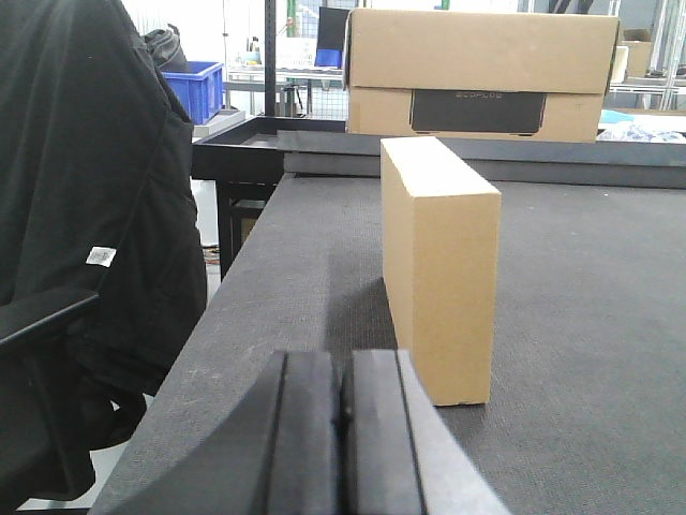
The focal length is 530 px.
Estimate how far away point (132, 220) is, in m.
0.843
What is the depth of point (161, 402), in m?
0.368
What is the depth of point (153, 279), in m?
0.863
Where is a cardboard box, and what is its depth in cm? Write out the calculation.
Position in the image: (520, 75)
Endpoints: (346, 70), (608, 79)
Size in pixels = √((608 - 346)² + (79 - 70)²) = 262 px
Real size ≈ 46.4 cm
Depth = focal length · real size / size in pixels = 530 · 46.4 / 262 = 93.9 cm
